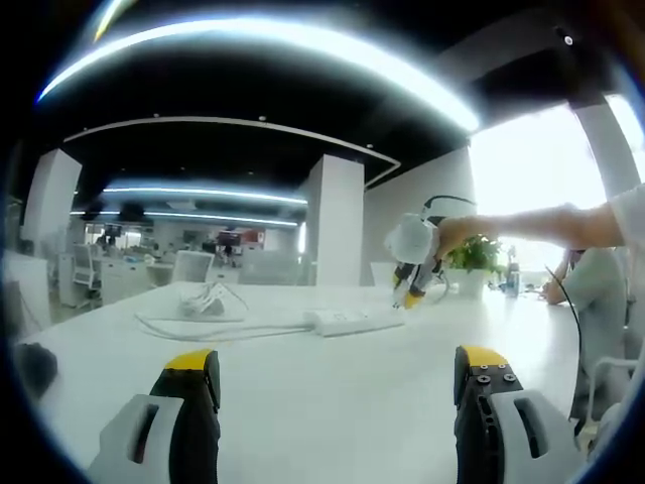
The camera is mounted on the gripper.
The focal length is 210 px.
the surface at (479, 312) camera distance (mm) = 486
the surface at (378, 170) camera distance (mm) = 3414
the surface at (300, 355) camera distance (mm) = 248
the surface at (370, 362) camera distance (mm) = 237
